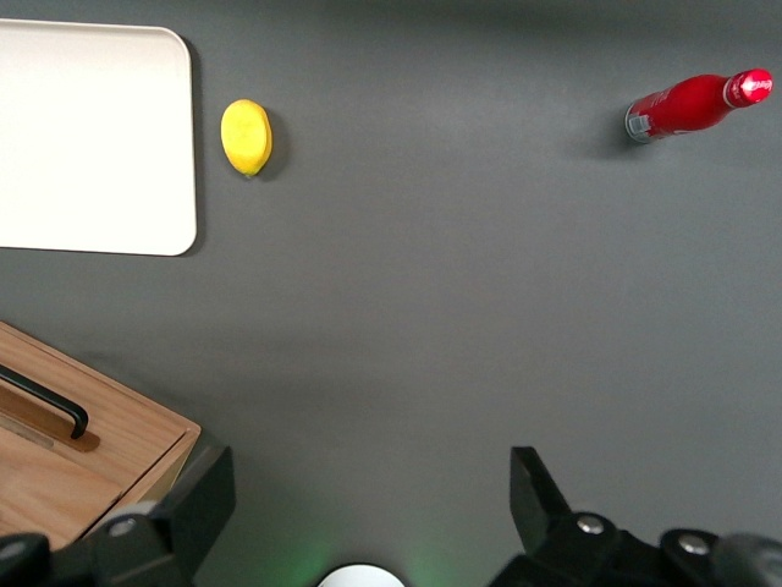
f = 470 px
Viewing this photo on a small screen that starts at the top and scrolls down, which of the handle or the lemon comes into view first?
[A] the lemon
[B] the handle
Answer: A
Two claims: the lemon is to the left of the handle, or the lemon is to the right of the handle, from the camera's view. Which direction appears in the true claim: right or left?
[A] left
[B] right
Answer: B
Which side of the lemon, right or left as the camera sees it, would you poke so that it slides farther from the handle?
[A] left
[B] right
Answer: A
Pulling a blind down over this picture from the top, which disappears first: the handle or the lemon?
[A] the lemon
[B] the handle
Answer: A
